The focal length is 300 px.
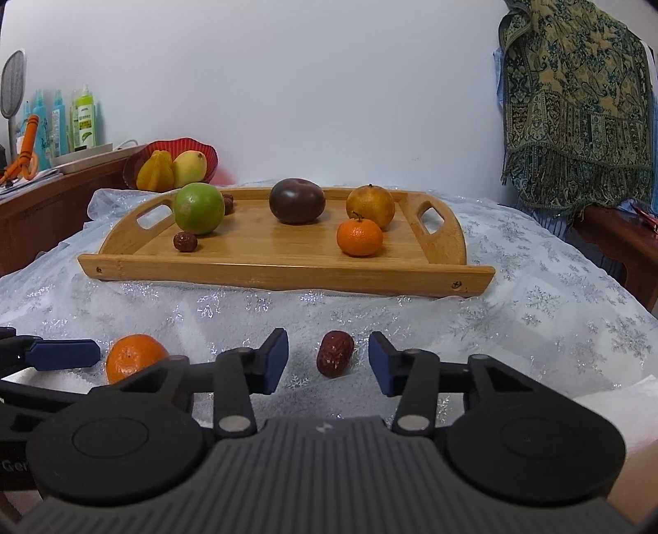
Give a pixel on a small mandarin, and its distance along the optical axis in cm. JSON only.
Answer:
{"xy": [360, 237], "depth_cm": 26.6}

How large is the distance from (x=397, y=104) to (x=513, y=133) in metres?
0.301

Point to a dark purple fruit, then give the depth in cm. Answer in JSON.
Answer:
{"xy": [297, 201], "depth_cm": 33.7}

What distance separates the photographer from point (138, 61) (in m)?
0.606

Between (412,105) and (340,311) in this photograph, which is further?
(412,105)

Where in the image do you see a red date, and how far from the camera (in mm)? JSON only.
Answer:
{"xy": [335, 353], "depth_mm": 165}

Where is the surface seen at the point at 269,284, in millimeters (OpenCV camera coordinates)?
(-42, 18, 230)

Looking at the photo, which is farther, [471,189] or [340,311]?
[471,189]

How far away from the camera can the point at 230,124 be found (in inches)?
27.38

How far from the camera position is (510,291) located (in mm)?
238

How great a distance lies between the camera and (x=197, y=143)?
26.30 inches

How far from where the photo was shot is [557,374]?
15.3 cm

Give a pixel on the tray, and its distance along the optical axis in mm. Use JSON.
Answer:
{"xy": [288, 275], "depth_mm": 225}

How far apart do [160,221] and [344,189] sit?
0.264 metres

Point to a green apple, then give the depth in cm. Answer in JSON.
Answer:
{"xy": [198, 214], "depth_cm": 30.2}

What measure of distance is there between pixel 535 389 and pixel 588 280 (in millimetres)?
325

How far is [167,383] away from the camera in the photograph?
7.0 centimetres

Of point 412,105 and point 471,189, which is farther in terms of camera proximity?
point 471,189

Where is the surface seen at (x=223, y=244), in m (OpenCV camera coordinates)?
(-0.106, -0.018, 0.306)

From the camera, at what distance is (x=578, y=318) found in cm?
20.3

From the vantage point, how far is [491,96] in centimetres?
62.0

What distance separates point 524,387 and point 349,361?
0.121 metres
